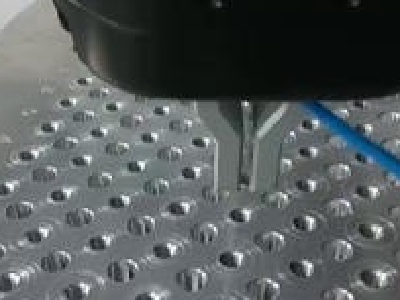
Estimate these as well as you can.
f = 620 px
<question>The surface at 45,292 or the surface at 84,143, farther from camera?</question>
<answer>The surface at 84,143</answer>
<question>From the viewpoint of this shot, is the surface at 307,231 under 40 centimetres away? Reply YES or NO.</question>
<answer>YES</answer>
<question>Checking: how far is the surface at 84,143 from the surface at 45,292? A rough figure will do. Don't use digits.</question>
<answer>Seven centimetres</answer>
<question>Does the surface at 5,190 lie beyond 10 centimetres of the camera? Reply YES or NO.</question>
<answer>YES</answer>
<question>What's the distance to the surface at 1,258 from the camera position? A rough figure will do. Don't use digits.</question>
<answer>Nineteen centimetres</answer>
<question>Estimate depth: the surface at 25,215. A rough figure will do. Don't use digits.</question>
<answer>Twenty centimetres</answer>
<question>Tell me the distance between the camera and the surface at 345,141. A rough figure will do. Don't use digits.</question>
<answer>Twenty-three centimetres</answer>
